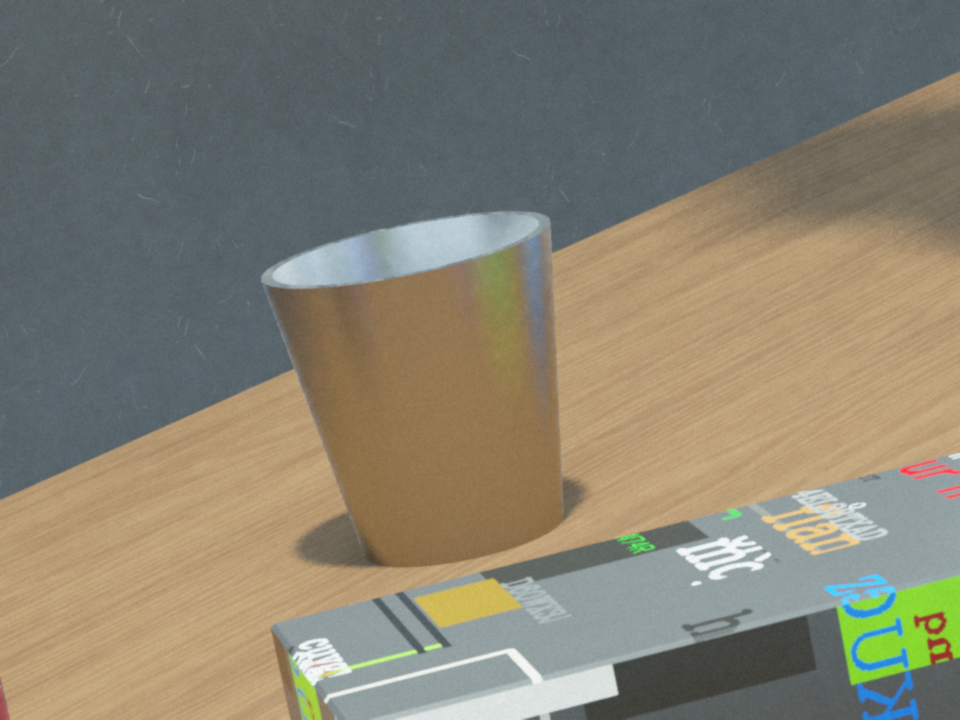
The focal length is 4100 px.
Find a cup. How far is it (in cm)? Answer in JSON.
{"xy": [432, 381], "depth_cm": 100.7}
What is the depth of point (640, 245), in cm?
139.0
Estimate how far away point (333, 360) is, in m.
1.013
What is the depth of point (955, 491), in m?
0.710
